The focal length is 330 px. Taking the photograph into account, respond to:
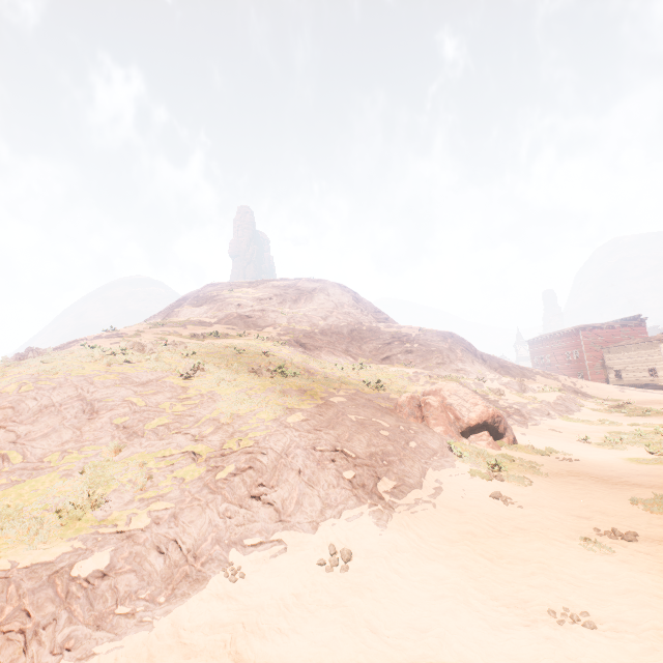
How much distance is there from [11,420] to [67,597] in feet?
20.2

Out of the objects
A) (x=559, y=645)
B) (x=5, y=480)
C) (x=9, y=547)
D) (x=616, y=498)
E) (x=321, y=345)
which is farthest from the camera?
(x=321, y=345)

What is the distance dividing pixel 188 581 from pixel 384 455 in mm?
6400

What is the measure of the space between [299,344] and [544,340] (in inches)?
2397

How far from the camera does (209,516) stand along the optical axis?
730 cm

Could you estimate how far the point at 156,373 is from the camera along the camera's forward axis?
1321 centimetres

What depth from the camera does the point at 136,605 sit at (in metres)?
5.47

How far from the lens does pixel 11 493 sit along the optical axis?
7094 mm

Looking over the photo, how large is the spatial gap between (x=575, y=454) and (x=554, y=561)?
985 centimetres

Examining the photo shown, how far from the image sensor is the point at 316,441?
33.4 feet

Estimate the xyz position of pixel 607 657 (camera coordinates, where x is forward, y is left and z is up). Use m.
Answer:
(4.39, -3.66, -4.32)

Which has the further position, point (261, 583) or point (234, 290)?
point (234, 290)

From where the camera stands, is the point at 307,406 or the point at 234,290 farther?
the point at 234,290

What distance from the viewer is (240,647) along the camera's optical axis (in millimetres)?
4855

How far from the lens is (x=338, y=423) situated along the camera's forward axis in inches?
459

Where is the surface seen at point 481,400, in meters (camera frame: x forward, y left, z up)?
(15.38, -6.94, -3.20)

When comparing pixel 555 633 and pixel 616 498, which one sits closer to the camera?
pixel 555 633

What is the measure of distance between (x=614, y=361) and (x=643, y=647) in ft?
217

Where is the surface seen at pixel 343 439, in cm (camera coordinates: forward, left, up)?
(1073, -39, -350)

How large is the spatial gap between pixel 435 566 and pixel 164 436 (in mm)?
7688

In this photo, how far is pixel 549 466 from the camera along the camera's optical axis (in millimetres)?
12547

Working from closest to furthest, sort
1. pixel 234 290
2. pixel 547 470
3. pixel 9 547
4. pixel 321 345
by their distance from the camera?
pixel 9 547, pixel 547 470, pixel 321 345, pixel 234 290

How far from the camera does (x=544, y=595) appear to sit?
5.70 meters
